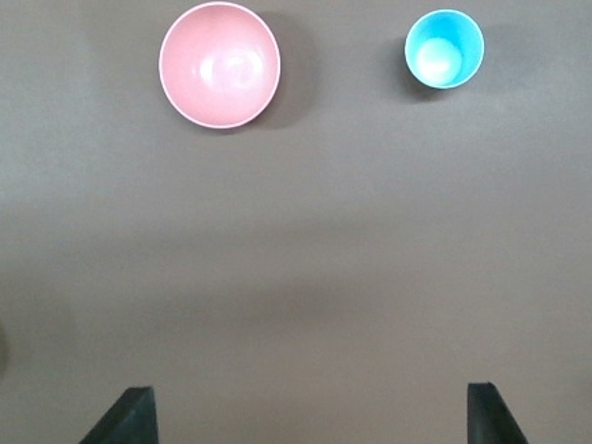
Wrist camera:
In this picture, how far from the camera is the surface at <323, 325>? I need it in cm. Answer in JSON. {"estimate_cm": 64.6}
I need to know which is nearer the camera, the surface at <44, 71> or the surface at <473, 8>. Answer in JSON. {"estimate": "surface at <473, 8>"}
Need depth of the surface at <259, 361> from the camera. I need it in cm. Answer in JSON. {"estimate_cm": 66.8}
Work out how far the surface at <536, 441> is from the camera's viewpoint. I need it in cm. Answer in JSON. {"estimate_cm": 61.4}
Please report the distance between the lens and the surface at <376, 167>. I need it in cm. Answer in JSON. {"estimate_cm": 60.8}
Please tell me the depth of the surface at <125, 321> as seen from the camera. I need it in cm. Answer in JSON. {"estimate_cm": 69.7}
